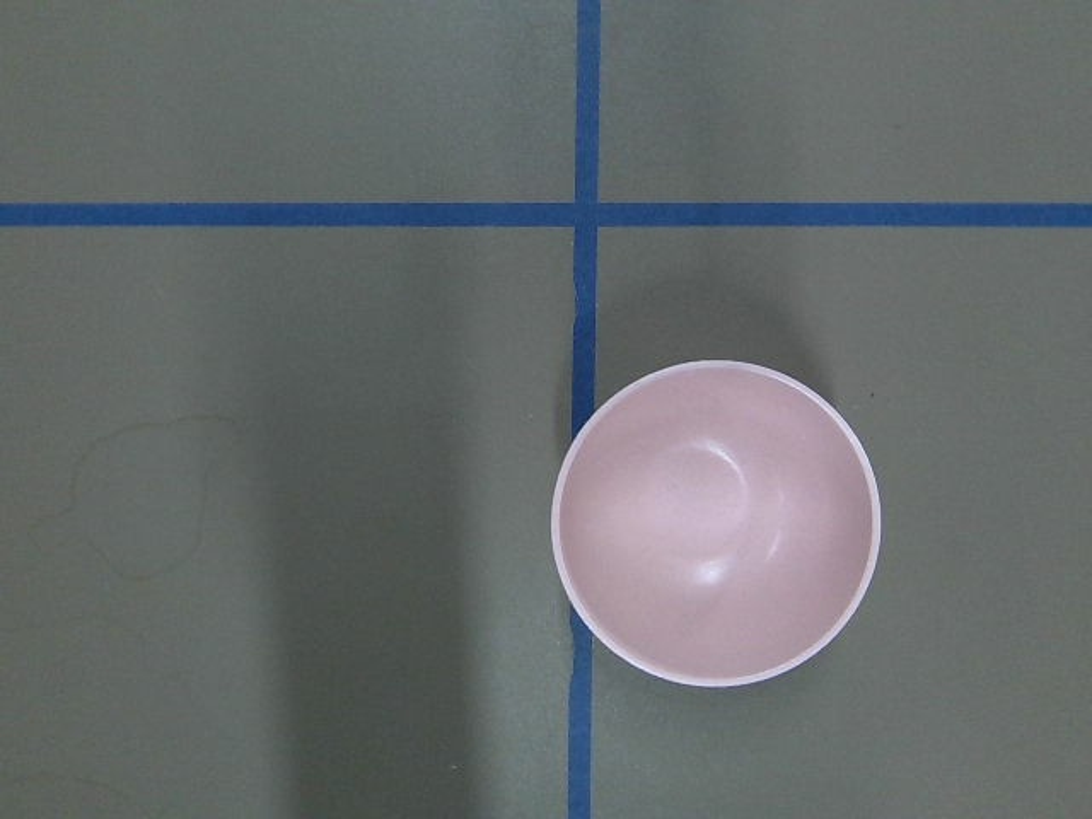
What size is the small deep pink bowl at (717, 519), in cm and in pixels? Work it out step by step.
Physical size ≈ 12.5 cm
Edge pixels: (551, 523), (879, 523)
Apparent size = 879 − 551 = 328 px
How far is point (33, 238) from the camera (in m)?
0.351
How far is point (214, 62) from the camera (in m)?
0.346
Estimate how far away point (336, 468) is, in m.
0.353
